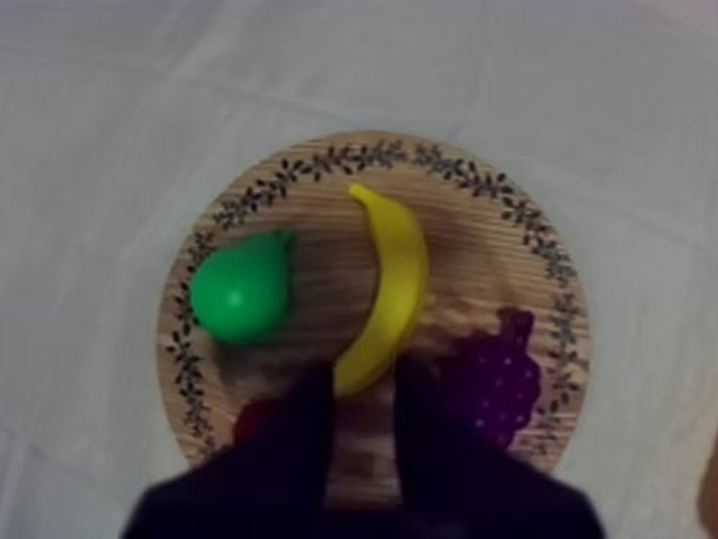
Could you estimate how far the spot at (637, 433) is from the camera?
Answer: ~36.1 cm
Where in the image do you see the banana, and how far from the camera (in centimetres)?
Answer: (390, 287), 35.6 cm
Find the board. Give the pixel, then the depth in centimetres.
Answer: (490, 244), 38.3 cm
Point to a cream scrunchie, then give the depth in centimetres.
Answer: cream scrunchie not found
